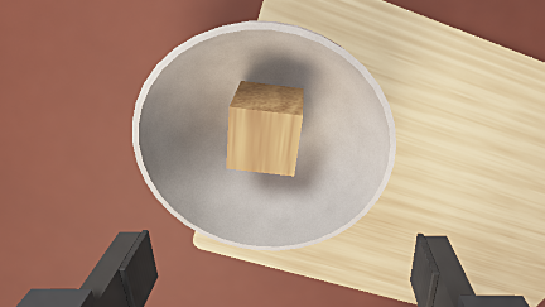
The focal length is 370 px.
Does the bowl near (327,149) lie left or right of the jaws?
right
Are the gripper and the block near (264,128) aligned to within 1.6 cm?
no
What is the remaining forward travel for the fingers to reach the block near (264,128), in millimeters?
65
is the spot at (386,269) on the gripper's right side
yes
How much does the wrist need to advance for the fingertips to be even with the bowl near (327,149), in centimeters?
9.8
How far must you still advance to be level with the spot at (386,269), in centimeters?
11.6
